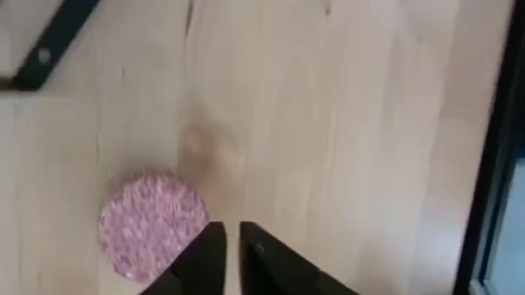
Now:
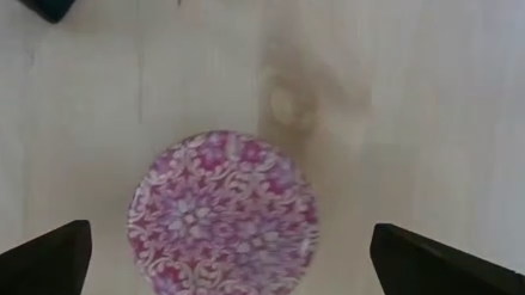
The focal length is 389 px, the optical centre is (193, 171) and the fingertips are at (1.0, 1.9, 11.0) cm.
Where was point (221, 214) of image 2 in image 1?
[153, 224]
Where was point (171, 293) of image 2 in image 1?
[123, 269]
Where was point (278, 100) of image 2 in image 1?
[190, 139]
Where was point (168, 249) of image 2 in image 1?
[122, 245]
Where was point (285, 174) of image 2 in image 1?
[190, 200]
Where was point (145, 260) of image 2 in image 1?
[108, 253]
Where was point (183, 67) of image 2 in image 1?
[127, 119]
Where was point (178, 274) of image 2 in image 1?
[129, 259]
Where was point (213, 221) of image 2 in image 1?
[149, 228]
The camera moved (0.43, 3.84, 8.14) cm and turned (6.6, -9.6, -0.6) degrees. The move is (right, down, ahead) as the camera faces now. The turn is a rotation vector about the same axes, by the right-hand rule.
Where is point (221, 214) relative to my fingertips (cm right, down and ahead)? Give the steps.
Same point in image 1: (153, 224)
Lens distortion: small
Corrected for the turn = (153, 224) rotated by (-6.6, 9.6, 0.6) degrees = (217, 270)
Disparity in y = 270 - 214 = 56 px
Pixels from centre = 270 - 171 = 99 px
Depth = (focal length * move down - pixels from centre * move ahead) / disparity = (389 * 3.84 - 99 * 8.14) / 56 = (1493.76 - 805.86) / 56 = 687.9 / 56 = 12.3 cm
Right of the camera = (x - centre x) * depth / focal length = (221 - 193) * 12.3 / 389 = 0.9 cm
Down from the camera = (y - centre y) * depth / focal length = (214 - 171) * 12.3 / 389 = 1.4 cm
Offset = (right, down, depth) - fingertips = (0.9, 1.4, 12.3) - (1.0, 1.9, 11.0) = (-0.1, -0.5, 1.3) cm
Would closing now pinch that exact spot? maybe
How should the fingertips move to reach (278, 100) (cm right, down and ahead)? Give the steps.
Same point in image 1: (190, 139)
Lens distortion: small
Corrected for the turn = (190, 139) rotated by (-6.6, 9.6, 0.6) degrees = (256, 184)
Disparity in y = 184 - 100 = 84 px
Pixels from centre = 184 - 171 = 13 px
Depth = (focal length * move down - pixels from centre * move ahead) / disparity = (389 * 3.84 - 13 * 8.14) / 84 = (1493.76 - 105.82) / 84 = 1387.94 / 84 = 16.5 cm
Right of the camera = (x - centre x) * depth / focal length = (278 - 193) * 16.5 / 389 = 3.6 cm
Down from the camera = (y - centre y) * depth / focal length = (100 - 171) * 16.5 / 389 = -3.0 cm
Offset = (right, down, depth) - fingertips = (3.6, -3.0, 16.5) - (1.0, 1.9, 11.0) = (2.6, -4.9, 5.5) cm
Would closing now pinch that exact spot? no
